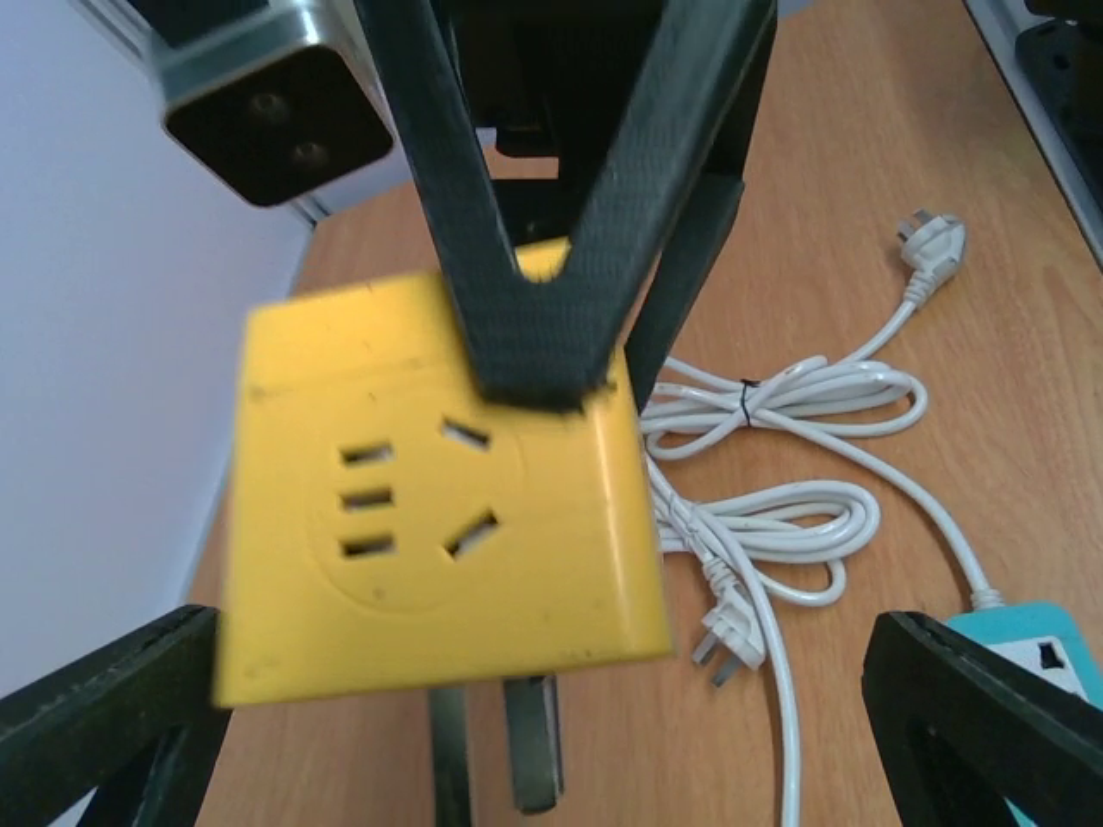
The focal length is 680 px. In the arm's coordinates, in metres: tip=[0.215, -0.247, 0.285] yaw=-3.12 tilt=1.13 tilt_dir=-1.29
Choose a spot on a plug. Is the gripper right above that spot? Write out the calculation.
Plug: pixel (933, 240)
Where the gripper would land: (550, 647)
Offset right in the image ≈ 0.111 m
Offset up in the image ≈ 0.280 m
Image right, in the arm's axes = (cos(yaw), sin(yaw)) = (cos(-3.12), sin(-3.12)) = (-1.000, -0.022)
Image up, in the arm's axes = (-sin(yaw), cos(yaw)) = (0.022, -1.000)
Move = offset right × image right + offset up × image up = 0.111 × (-1.000, -0.022) + 0.280 × (0.022, -1.000) = (-0.105, -0.282) m
Target = tip + move = (0.215, -0.247) + (-0.105, -0.282) = (0.110, -0.529) m
Length of the move = √((-0.105)² + (-0.282)²) = 0.301 m
Lined up (within 0.02 m)? 0.301 ≥ 0.02, so no
